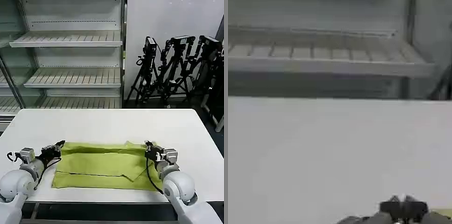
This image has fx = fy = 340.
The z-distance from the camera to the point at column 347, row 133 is 17.0 inches.
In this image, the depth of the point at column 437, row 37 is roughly 38.9 inches.
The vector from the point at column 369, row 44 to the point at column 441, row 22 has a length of 11.5 inches.
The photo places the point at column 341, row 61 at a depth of 37.9 inches.
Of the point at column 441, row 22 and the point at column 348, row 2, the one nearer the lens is the point at column 441, row 22.
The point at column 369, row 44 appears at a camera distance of 46.6 inches.
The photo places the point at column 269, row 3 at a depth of 49.1 inches.
